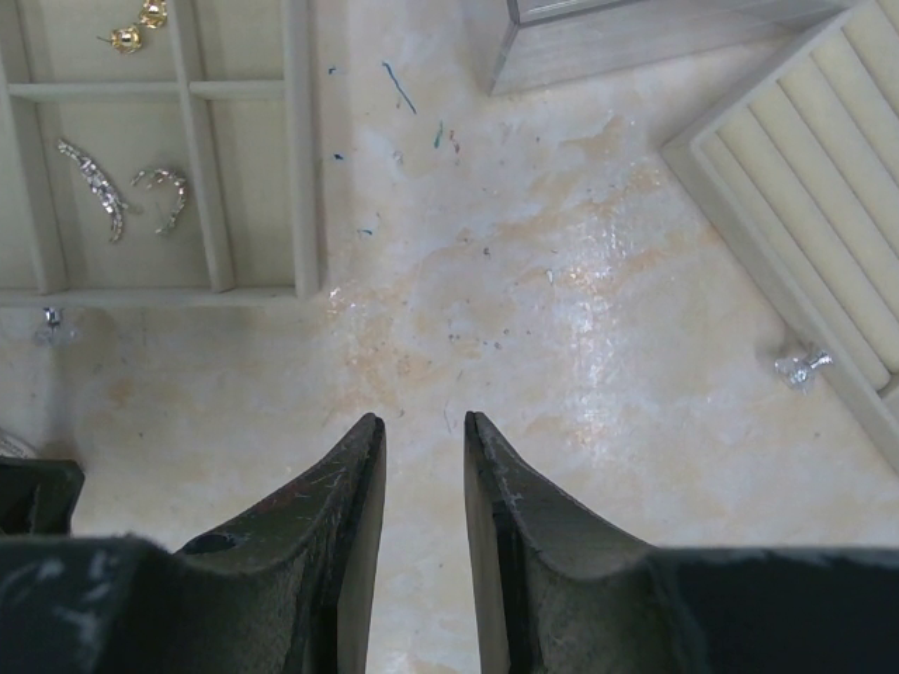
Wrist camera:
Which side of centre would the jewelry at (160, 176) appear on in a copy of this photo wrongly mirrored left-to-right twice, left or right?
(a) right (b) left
b
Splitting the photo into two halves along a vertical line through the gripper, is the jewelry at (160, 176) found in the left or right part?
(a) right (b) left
b
